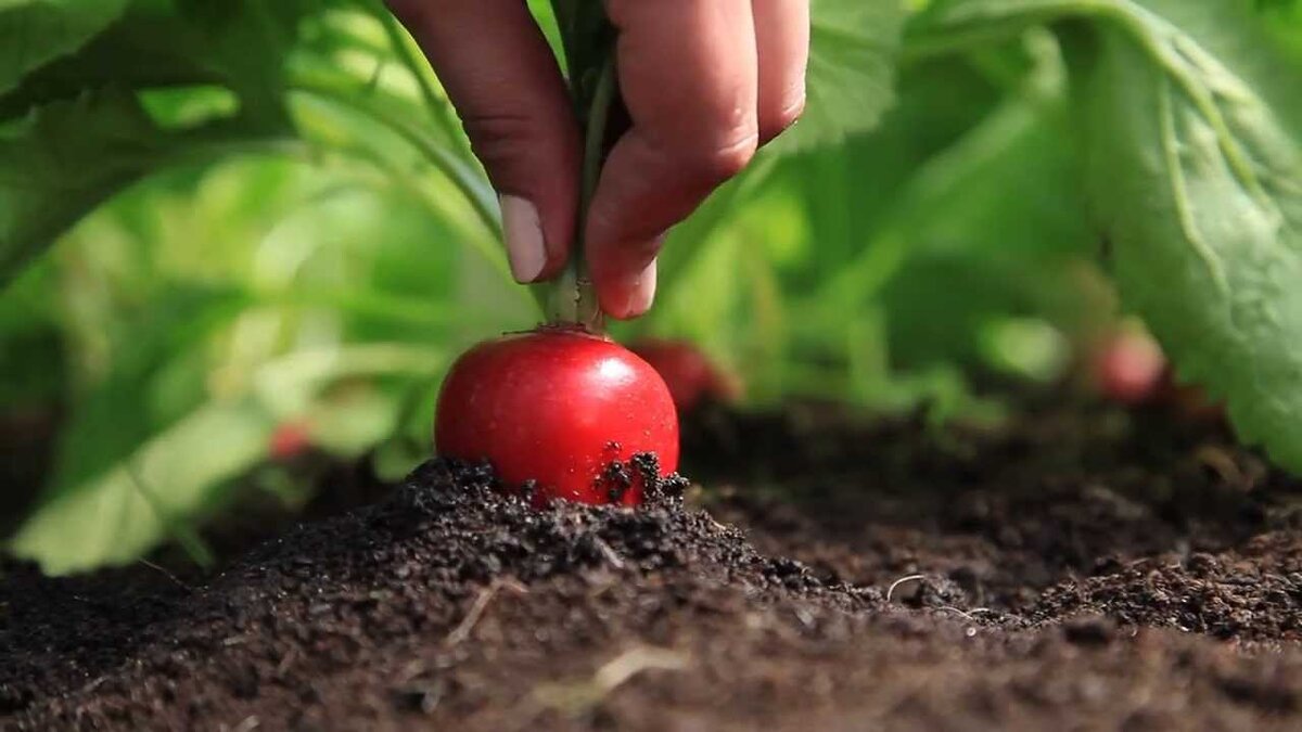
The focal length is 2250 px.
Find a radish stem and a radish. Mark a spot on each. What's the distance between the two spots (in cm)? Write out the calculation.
Radish stem: at (577, 272), depth ≈ 33.9 cm
Radish: at (566, 364), depth ≈ 33.0 cm
Gap across the image ≈ 1.4 cm
Depth gap = 33.9 − 33.0 = 0.9 cm
Distance = √(gap across the image² + depth gap²) = √(1.4² + 0.9²) = 1.7 cm
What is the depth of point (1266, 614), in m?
0.329
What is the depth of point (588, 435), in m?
0.327
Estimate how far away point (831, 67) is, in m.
0.378
